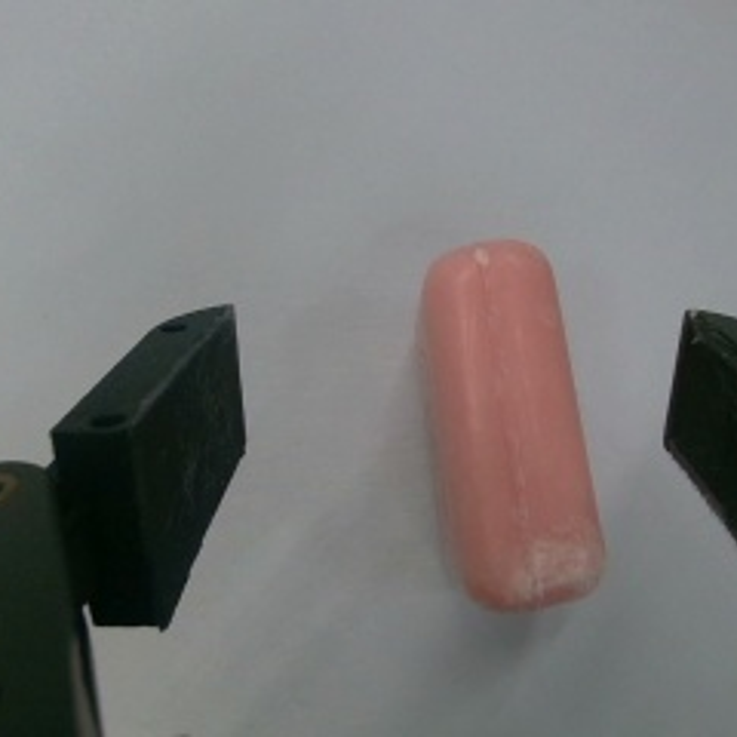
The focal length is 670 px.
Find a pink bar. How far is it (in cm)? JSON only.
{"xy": [508, 419], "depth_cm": 13.4}
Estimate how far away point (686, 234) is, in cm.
20.2
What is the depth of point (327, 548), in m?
0.179
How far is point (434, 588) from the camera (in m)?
0.178
